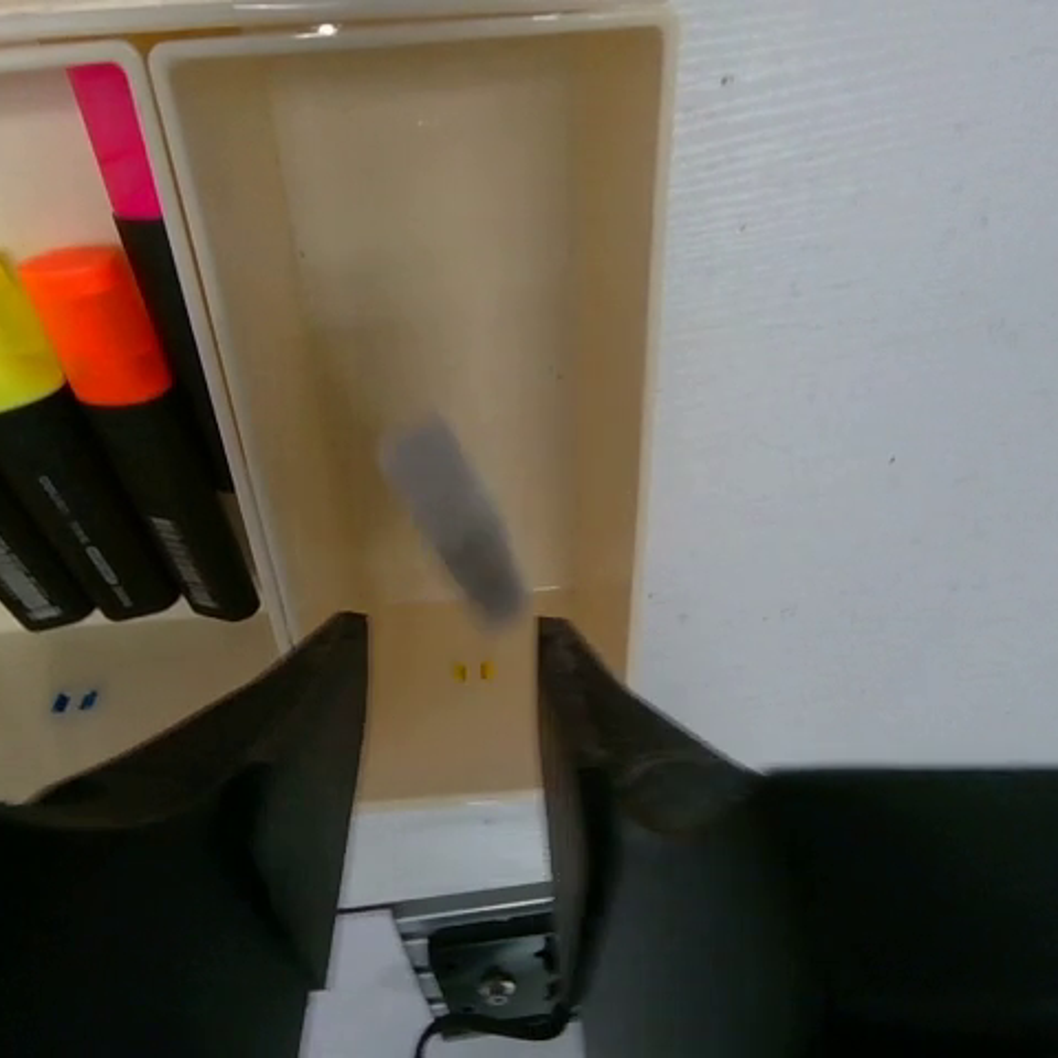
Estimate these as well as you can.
The blurred grey eraser at pixel column 455, row 521: how wide?
=> About 2.4 cm
Which of the blurred grey eraser at pixel column 455, row 521 and the pink-capped marker at pixel column 113, row 137 is the camera farther from?
=> The blurred grey eraser
